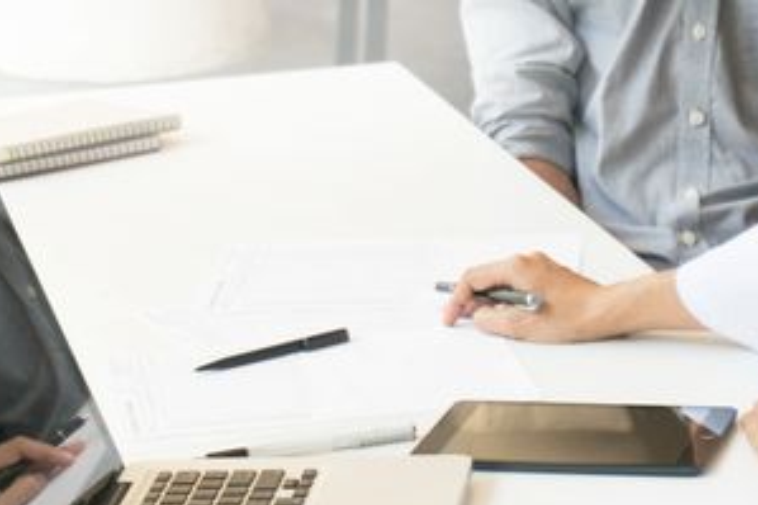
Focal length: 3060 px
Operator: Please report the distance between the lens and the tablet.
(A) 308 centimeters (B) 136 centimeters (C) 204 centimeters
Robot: (C) 204 centimeters
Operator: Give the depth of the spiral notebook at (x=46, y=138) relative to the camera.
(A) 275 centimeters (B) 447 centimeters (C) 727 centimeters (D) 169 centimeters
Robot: (A) 275 centimeters
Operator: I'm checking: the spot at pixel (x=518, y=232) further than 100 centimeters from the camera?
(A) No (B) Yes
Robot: (B) Yes
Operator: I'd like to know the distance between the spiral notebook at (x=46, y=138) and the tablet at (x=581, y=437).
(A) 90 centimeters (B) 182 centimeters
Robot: (A) 90 centimeters
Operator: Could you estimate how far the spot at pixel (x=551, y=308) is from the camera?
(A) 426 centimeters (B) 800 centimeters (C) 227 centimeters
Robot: (C) 227 centimeters
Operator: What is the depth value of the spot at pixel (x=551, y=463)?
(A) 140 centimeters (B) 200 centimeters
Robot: (B) 200 centimeters
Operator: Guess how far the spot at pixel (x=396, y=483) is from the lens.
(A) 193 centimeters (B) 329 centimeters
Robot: (A) 193 centimeters
